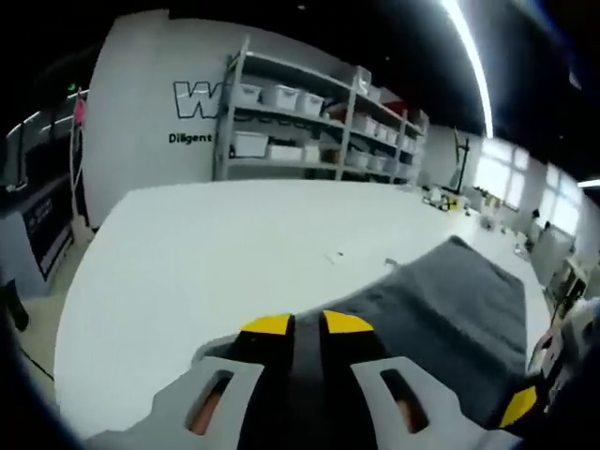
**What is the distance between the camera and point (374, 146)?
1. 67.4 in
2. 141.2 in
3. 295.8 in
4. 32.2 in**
2

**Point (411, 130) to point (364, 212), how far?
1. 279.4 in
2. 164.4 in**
2

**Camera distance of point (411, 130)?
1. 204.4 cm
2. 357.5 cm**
2

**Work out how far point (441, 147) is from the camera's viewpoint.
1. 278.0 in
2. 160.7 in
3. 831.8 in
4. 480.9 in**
2

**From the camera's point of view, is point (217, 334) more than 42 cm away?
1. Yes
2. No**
2

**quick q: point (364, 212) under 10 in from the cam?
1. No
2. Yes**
1

